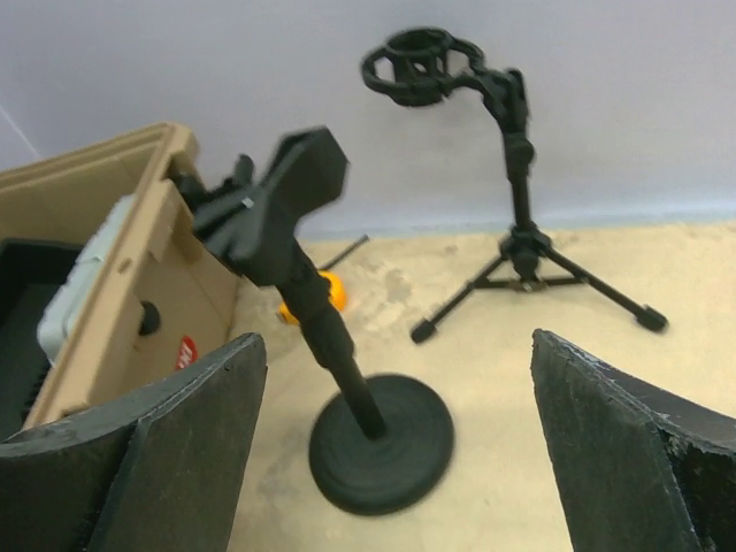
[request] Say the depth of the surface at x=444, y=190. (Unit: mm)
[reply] ~529 millimeters
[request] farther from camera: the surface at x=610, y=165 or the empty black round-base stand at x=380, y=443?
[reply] The surface at x=610, y=165
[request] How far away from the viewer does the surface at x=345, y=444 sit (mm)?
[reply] ~361 millimeters
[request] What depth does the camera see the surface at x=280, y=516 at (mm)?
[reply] ~353 millimeters
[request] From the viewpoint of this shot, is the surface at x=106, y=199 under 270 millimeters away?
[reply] Nope
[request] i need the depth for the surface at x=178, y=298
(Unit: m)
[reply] ~0.404 meters
